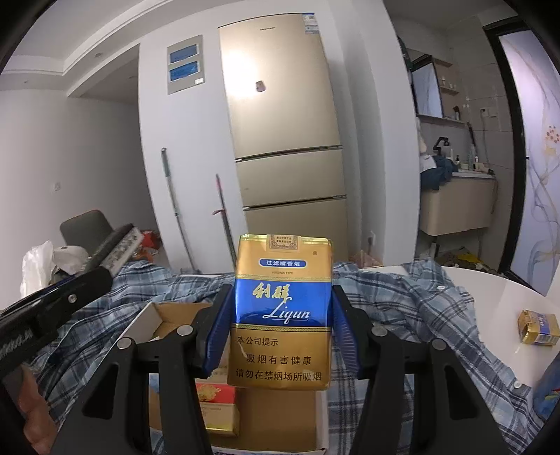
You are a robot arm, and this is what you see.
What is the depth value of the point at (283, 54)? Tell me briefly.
Close to 781 mm.

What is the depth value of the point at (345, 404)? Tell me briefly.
Close to 150 mm.

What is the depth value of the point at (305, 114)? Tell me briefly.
Close to 896 mm.

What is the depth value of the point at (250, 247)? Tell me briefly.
Close to 119 mm.

